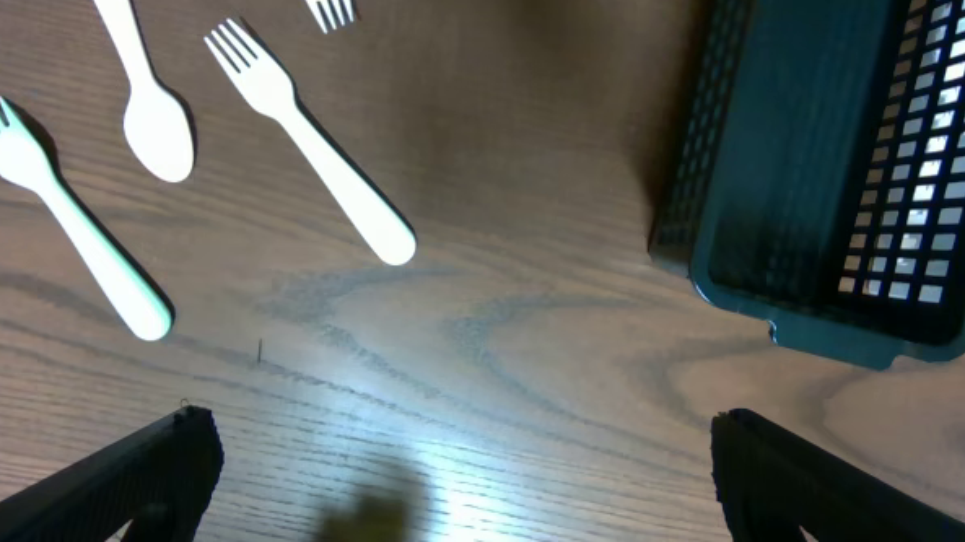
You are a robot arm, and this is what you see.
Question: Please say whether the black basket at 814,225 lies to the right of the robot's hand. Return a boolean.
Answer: true

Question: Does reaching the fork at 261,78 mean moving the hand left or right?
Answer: left

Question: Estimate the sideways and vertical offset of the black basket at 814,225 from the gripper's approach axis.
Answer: right by 205 mm, down by 48 mm

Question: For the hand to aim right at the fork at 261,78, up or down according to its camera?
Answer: up

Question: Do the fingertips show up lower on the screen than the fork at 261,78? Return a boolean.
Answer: true

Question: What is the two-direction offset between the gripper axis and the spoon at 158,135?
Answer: left by 165 mm, up by 1 mm

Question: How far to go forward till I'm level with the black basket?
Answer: 207 mm

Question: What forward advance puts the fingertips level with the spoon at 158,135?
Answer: 216 mm

